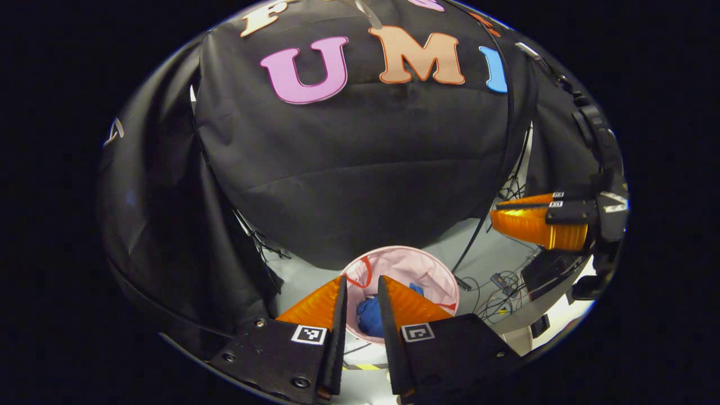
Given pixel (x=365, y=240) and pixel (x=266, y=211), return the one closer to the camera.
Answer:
Pixel (x=266, y=211).
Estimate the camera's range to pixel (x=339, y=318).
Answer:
8.9 centimeters.
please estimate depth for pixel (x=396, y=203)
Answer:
73.9 centimeters.
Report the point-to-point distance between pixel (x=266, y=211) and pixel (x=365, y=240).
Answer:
48.8 centimeters.
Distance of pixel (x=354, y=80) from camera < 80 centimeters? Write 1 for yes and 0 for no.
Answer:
1
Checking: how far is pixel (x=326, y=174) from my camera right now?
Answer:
63.4 centimeters.
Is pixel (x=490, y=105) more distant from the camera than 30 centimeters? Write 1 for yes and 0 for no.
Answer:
1
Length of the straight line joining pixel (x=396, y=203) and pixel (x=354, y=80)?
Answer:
55.6 centimeters.
